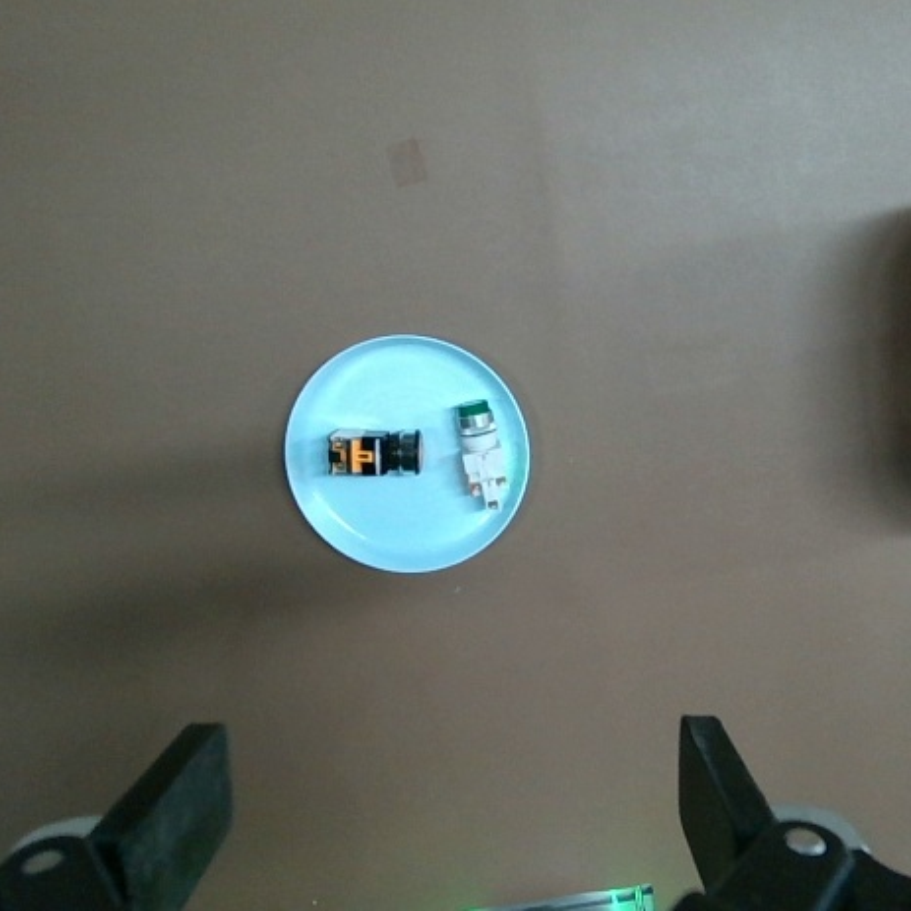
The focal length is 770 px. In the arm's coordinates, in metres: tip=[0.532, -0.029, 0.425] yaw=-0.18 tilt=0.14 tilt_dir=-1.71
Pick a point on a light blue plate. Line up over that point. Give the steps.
Light blue plate: at (394, 522)
Spot straight below the gripper: (490, 406)
Offset right in the picture ≈ -0.079 m
Offset up in the picture ≈ -0.094 m
Picture right, in the arm's axes = (cos(yaw), sin(yaw)) = (cos(-0.18), sin(-0.18)) = (0.984, -0.179)
Picture up, in the arm's axes = (-sin(yaw), cos(yaw)) = (0.179, 0.984)
Move = offset right × picture right + offset up × picture up = -0.079 × (0.984, -0.179) + (-0.094) × (0.179, 0.984) = (-0.095, -0.078) m
Target = tip + move = (0.532, -0.029) + (-0.095, -0.078) = (0.437, -0.107) m
Distance to move = √((-0.095)² + (-0.078)²) = 0.123 m
Lined up already (within 0.02 m)? 0.123 ≥ 0.02, so no
